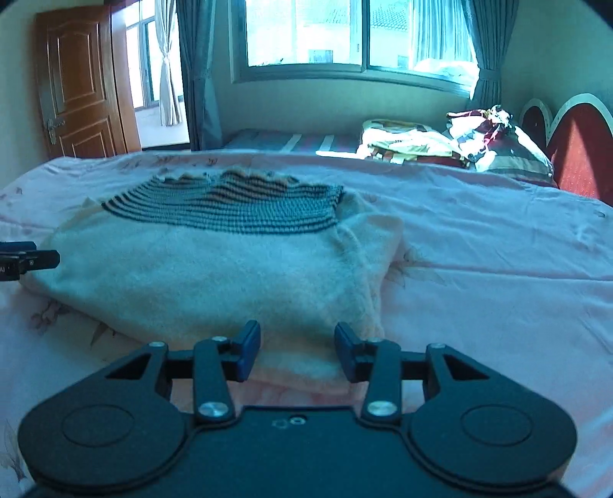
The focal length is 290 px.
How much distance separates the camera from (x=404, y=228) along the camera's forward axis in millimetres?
298

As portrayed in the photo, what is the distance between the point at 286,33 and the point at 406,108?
39.34 inches

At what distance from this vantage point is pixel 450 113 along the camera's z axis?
4.506 ft

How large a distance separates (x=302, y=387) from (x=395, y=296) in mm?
111

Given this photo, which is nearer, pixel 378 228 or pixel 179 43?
pixel 378 228

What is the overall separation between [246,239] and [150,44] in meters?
4.474

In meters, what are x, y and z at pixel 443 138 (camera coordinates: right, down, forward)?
(0.731, -0.630, 1.232)

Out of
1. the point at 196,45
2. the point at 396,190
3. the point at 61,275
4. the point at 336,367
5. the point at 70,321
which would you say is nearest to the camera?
the point at 336,367

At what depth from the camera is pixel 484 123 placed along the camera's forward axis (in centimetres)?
107.1

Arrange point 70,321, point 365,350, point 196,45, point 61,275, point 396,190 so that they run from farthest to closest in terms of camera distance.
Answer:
1. point 196,45
2. point 396,190
3. point 61,275
4. point 70,321
5. point 365,350

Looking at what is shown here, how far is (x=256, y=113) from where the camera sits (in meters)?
1.775

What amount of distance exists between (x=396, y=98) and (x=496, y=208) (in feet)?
5.214

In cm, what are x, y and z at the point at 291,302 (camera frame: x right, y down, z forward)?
(-0.6, 2.7, 18.6)

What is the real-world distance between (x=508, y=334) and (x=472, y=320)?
0.036 m

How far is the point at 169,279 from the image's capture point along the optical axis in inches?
8.07

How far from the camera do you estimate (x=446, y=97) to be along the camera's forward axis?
146.2 cm

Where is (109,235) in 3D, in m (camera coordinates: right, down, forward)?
(-0.218, -0.029, 0.273)

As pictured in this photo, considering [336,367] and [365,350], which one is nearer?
[365,350]

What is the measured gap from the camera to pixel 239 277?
0.205 meters

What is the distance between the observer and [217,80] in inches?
64.91

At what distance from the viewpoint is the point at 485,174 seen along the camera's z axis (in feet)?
1.397

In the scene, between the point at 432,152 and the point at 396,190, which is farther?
the point at 432,152

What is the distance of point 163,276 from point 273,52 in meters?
2.070
